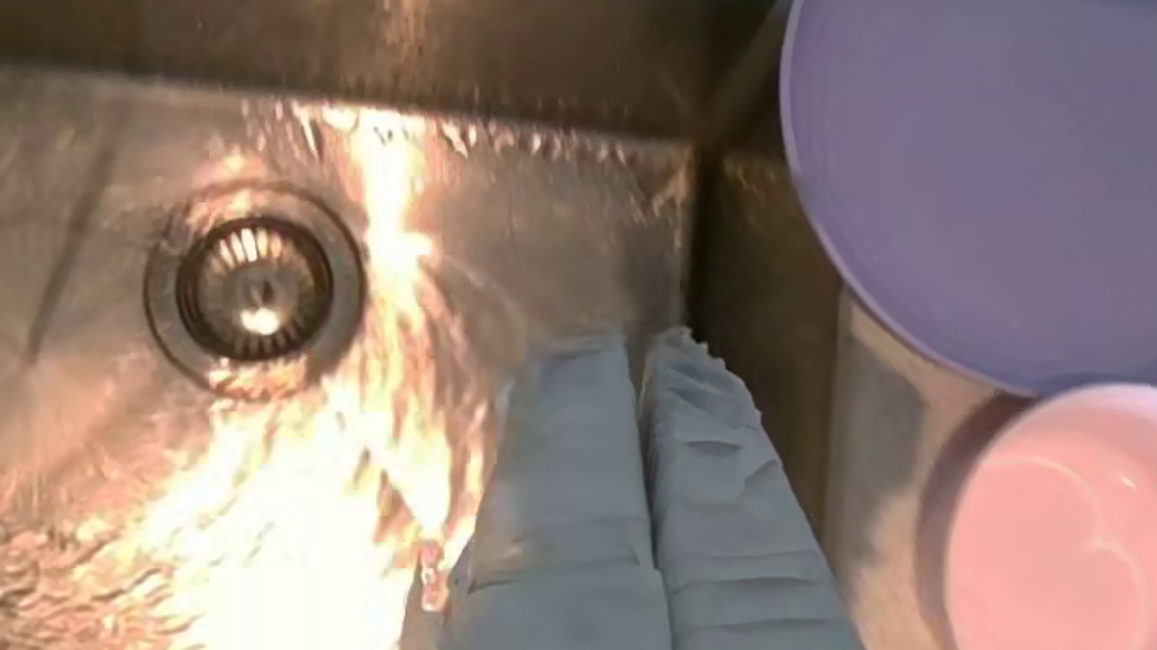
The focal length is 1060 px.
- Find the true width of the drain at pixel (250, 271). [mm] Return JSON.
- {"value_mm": 118}
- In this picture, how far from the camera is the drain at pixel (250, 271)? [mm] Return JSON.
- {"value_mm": 590}
